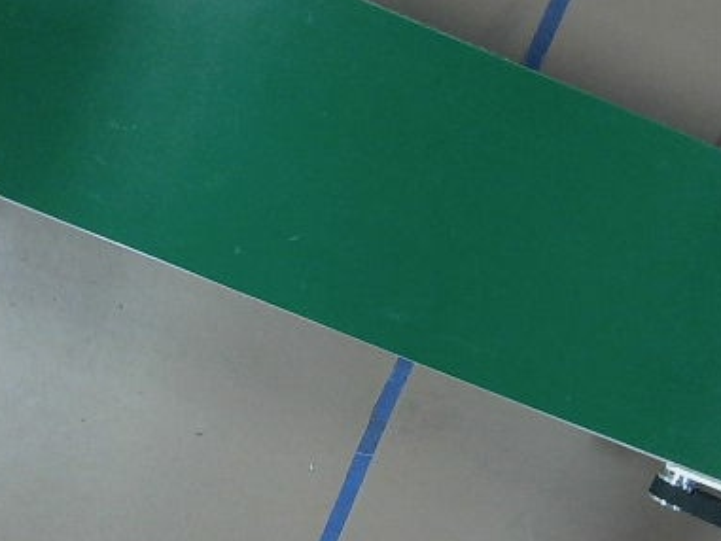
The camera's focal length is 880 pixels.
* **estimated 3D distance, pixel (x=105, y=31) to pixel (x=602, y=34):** 26 centimeters.
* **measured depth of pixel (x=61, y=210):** 41 centimeters.
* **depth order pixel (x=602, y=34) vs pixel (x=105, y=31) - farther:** Pixel (x=602, y=34).
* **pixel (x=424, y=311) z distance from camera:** 42 centimeters.
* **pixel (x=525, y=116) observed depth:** 41 centimeters.
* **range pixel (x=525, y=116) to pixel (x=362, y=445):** 21 centimeters.
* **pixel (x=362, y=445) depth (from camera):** 51 centimeters.
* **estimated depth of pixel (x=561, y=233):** 42 centimeters.
